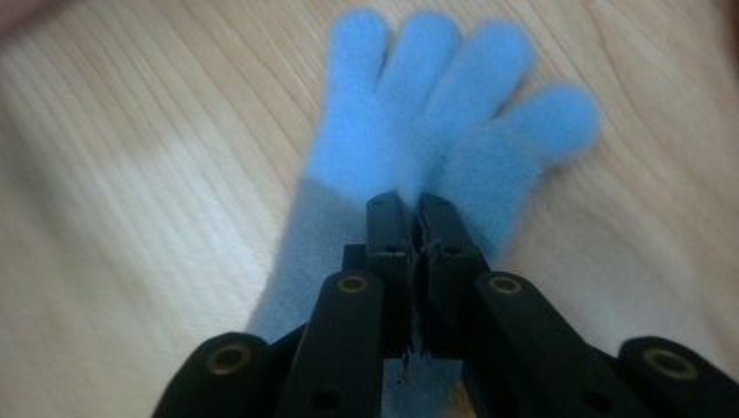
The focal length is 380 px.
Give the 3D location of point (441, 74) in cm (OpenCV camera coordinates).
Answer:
(1.9, -3.6, 10.1)

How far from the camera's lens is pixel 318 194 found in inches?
3.86

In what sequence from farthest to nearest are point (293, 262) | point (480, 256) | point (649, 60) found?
point (649, 60) → point (293, 262) → point (480, 256)

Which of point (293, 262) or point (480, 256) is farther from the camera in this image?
point (293, 262)

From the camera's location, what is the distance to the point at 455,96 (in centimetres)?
9.8

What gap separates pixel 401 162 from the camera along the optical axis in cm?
9.6

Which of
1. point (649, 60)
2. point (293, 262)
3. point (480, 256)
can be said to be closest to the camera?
point (480, 256)

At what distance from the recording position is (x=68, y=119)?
0.422 ft

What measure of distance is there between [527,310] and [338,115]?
65mm

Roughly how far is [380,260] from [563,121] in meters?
0.06

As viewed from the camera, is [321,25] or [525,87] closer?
[525,87]

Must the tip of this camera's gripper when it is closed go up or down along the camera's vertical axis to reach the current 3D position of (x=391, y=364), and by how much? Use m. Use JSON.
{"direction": "down", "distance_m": 0.028}

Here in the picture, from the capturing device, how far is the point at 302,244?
0.10 metres

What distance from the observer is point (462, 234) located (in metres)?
0.08

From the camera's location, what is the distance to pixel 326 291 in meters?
0.07

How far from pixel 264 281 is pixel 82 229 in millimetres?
64

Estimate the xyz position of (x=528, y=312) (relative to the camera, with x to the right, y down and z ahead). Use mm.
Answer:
(26, 17, 62)

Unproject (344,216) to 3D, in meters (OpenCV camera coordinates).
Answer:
(-0.006, 0.002, 0.095)

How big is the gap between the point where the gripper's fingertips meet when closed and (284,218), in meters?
0.04

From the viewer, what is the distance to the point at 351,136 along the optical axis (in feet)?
0.32

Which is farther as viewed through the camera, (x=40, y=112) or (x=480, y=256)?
(x=40, y=112)

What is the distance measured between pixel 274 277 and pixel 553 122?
8.4 cm

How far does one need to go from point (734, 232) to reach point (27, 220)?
21.9 centimetres

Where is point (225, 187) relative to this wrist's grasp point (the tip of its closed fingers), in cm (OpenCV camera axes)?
(-5.5, -1.3, 0.9)

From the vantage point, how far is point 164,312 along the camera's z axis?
0.379 ft

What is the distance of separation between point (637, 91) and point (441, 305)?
10.0 cm

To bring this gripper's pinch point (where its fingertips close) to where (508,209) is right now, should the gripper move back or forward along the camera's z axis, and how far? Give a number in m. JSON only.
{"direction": "back", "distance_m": 0.020}
